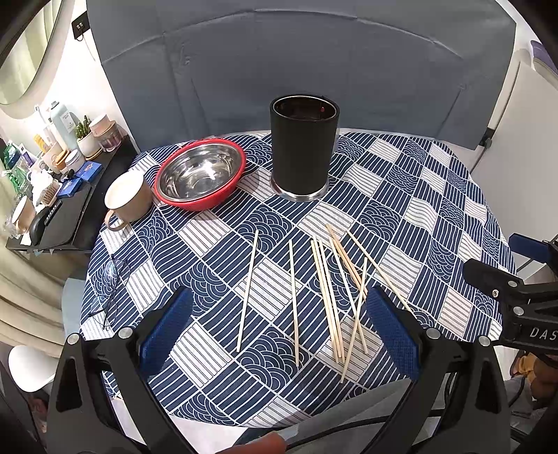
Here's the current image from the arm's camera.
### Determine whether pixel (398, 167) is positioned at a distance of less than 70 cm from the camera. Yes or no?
Yes.

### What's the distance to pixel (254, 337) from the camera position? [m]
0.266 m.

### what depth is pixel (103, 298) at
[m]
0.287 m.

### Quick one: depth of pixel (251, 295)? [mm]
299 mm.

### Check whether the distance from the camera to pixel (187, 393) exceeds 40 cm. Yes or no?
No.

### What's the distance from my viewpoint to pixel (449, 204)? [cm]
38.5 cm.

